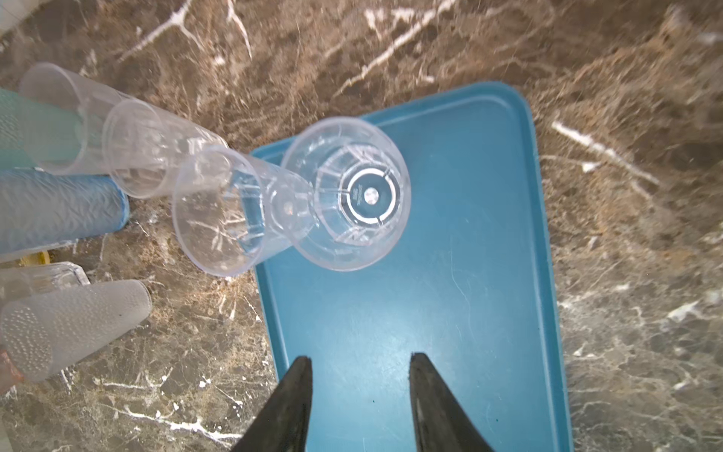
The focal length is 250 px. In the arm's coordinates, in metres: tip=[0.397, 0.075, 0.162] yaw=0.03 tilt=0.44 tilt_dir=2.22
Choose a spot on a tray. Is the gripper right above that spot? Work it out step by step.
Tray: at (469, 274)
Where the gripper would land: (403, 265)
Gap right in the picture ~ 0.058 m
Gap up in the picture ~ -0.003 m
Picture right, in the arm's axes = (cos(yaw), sin(yaw)) = (cos(0.03), sin(0.03)) = (1.000, 0.030)
Picture up, in the arm's axes = (-sin(yaw), cos(yaw)) = (-0.030, 1.000)
Move = gap right * picture right + gap up * picture up = 0.058 * (1.000, 0.030) + (-0.003) * (-0.030, 1.000) = (0.058, -0.001) m
Goal = tip + move = (0.397, 0.075) + (0.058, -0.001) = (0.455, 0.074) m
Length of the move = sqrt(0.058**2 + (-0.001)**2) = 0.058 m
Lined up (within 0.02 m)? 0.058 >= 0.02, so no
